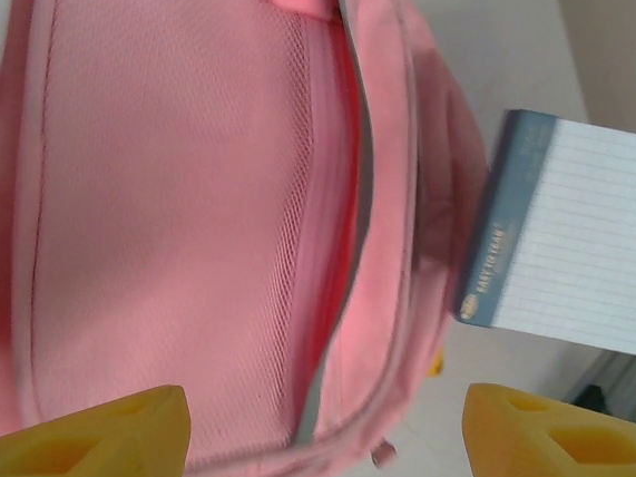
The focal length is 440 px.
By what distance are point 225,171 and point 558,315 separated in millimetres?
151

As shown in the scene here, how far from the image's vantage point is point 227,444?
155mm

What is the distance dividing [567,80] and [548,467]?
580mm

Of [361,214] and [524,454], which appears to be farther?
[361,214]

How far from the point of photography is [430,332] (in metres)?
0.221

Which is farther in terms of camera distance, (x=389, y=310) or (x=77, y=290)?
(x=389, y=310)

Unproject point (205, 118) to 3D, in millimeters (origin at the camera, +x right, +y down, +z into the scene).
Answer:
(-40, -43, 158)

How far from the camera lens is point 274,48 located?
0.566 ft

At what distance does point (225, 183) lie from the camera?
0.161 m

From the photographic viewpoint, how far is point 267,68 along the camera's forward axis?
171mm

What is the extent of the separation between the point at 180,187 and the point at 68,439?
0.095 m

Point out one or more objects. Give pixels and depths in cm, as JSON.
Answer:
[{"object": "bag", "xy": [163, 200], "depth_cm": 14.8}]

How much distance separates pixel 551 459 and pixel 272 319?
0.116m

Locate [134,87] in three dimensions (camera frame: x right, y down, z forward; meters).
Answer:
(-0.061, -0.050, 0.145)

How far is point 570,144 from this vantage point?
17.2 centimetres

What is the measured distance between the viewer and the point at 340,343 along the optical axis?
0.184 m

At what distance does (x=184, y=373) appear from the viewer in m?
0.150
